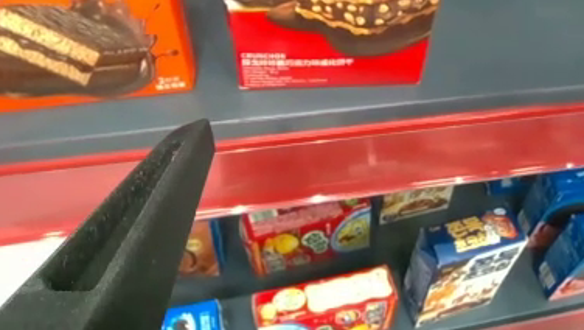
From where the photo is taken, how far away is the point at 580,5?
0.315m

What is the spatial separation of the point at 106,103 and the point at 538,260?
1.782 ft

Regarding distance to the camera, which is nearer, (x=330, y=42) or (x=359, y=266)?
(x=330, y=42)

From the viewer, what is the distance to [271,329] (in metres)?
0.509

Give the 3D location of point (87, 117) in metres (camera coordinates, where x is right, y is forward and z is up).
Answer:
(-0.093, 0.254, 0.022)

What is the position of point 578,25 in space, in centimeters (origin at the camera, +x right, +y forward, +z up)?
(18.2, 30.2, 8.9)

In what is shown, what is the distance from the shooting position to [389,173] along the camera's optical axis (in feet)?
0.867

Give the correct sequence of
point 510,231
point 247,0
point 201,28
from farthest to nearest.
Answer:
1. point 510,231
2. point 201,28
3. point 247,0

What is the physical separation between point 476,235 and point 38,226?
36.6 cm

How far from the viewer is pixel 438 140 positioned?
258mm

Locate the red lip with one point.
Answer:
(494, 140)

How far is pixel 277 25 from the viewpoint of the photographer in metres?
0.231

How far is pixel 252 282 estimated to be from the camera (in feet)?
1.986

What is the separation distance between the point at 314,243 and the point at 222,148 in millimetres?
362

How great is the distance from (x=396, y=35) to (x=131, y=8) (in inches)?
4.55

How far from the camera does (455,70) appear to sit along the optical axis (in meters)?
0.273

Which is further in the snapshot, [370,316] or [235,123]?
[370,316]

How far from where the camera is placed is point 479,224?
481 millimetres
